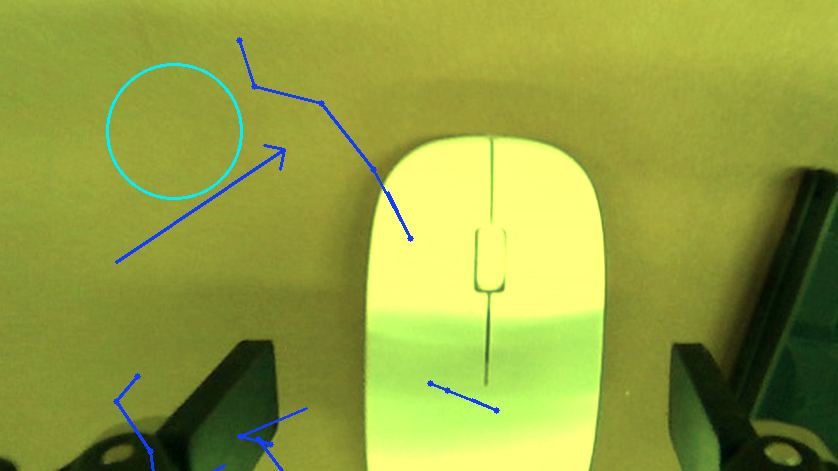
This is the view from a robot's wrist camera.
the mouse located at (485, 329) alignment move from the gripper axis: Right by 0.3 cm and up by 2.0 cm
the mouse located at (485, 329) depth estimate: 15.3 cm
